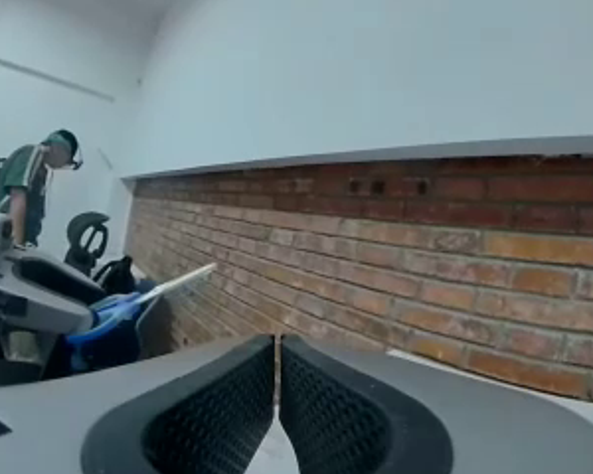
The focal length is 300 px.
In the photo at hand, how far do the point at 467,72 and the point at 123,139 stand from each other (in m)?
2.708

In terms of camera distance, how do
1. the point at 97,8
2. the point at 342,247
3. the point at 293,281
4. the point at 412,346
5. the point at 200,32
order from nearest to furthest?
the point at 412,346 → the point at 342,247 → the point at 293,281 → the point at 200,32 → the point at 97,8

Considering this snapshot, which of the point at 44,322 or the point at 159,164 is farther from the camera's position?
the point at 159,164

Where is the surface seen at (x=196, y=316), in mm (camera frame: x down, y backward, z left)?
(376, -1340, 454)

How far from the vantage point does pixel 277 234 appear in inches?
39.79

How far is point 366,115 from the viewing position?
0.636 m

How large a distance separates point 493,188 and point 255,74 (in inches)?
34.15

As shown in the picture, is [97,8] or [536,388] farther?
[97,8]

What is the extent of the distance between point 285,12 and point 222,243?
0.959 meters

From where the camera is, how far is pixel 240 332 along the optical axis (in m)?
1.099

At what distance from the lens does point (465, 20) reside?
46.4 centimetres

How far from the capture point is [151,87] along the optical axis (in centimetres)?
201.9

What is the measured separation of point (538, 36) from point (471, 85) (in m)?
0.158

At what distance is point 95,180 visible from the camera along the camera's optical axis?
2.240m

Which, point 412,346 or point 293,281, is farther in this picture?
point 293,281

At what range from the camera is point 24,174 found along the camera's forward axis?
116.1 cm

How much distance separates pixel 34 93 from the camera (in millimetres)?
1785

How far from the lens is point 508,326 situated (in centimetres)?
51.5

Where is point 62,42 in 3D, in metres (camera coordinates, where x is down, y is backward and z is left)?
(-1.608, -1.814, 2.052)

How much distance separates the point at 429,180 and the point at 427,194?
0.108ft

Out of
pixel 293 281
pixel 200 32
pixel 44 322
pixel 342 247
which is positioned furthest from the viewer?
pixel 200 32

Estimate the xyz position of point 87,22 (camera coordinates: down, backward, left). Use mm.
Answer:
(-1864, -1905, 1904)

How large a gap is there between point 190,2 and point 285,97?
177.3 cm
